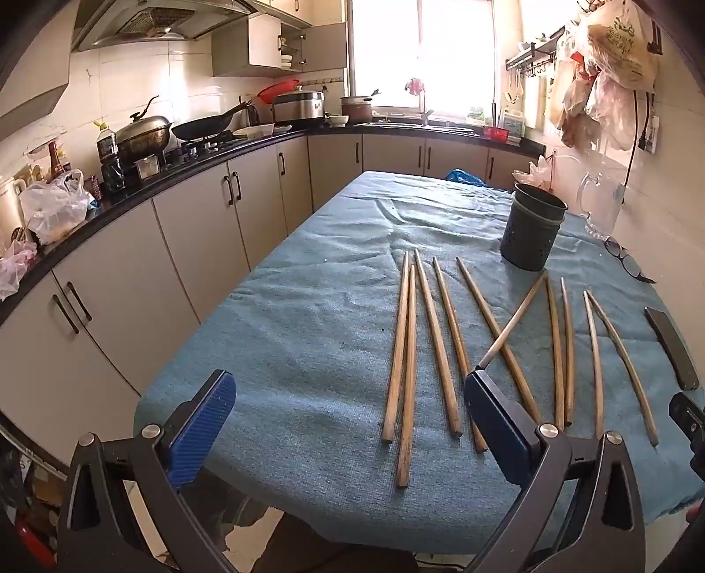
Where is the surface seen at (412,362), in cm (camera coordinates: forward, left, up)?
(19.8, -4.7, -5.2)

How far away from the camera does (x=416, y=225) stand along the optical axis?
410 millimetres

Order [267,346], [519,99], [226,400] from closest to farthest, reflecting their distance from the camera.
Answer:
[226,400] < [267,346] < [519,99]

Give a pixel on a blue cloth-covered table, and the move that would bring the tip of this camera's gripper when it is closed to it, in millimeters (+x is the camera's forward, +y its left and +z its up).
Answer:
(309, 309), offset (125, 39, 20)

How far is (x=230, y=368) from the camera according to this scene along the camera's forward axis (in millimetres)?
201

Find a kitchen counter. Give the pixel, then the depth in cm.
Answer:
(146, 185), 60.5 cm

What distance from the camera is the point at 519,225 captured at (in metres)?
0.293

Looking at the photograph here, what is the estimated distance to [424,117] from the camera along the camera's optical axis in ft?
4.964

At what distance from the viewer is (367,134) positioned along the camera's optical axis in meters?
1.381

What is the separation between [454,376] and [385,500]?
110 millimetres

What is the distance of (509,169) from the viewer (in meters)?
1.230

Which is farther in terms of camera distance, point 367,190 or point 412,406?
point 367,190

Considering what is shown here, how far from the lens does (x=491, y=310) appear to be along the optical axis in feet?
0.834

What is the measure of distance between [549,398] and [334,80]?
2.270m

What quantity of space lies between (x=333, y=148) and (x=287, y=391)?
5.307ft

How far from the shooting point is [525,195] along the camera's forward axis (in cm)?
26.8

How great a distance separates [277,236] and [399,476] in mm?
1452

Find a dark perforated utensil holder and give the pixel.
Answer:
[531, 229]

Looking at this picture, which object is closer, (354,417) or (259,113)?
(354,417)

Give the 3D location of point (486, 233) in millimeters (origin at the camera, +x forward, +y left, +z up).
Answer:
(394, -221, 97)
